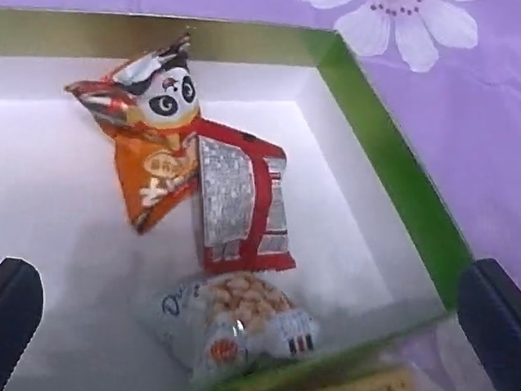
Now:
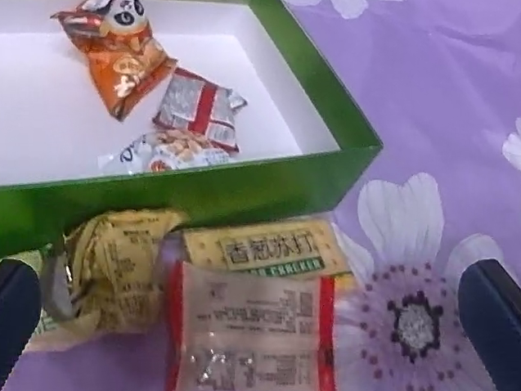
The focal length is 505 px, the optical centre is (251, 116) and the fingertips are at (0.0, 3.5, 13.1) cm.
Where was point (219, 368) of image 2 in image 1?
out of view
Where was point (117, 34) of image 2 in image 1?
[151, 127]
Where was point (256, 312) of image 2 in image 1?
out of view
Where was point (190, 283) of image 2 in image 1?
out of view
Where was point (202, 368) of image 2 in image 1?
out of view
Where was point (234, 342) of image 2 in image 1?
out of view
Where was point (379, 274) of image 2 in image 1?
out of view
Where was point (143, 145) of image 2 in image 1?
[195, 298]
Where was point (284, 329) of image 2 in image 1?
out of view
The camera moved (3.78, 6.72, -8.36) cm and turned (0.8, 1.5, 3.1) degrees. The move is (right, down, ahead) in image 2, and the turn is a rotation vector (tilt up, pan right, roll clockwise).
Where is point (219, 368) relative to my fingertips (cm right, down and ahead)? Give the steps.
Match in image 1: out of view, so can't triangulate
Estimated depth ≈ 23.0 cm
Right of the camera ≈ -1.6 cm
Down from the camera ≈ 12.6 cm
From the fingertips = (right, down, depth) - fingertips = (-1.6, 12.6, 23.0) - (0.0, 3.5, 13.1) = (-1.6, 9.1, 9.9) cm
Would the fingertips close on that exact spot? no
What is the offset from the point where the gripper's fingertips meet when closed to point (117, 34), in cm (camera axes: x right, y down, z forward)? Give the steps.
Match in image 1: (151, 127)
Lens distortion: small
Without the rotation = (151, 127) rotated by (-0.8, -1.5, -3.1) degrees = (138, 140)
Disparity in y = 140 - 34 = 106 px
Pixels from centre = 140 - 116 = 24 px
Depth = (focal length * move down - pixels from centre * move ahead) / disparity = (505 * 6.72 - 24 * (-8.36)) / 106 = (3393.6 - (-200.64)) / 106 = 3594.24 / 106 = 33.9 cm
Right of the camera ≈ -9.3 cm
Down from the camera ≈ -5.7 cm
From the fingertips = (right, down, depth) - fingertips = (-9.3, -5.7, 33.9) - (0.0, 3.5, 13.1) = (-9.3, -9.2, 20.8) cm
Would the fingertips close on that exact spot? no
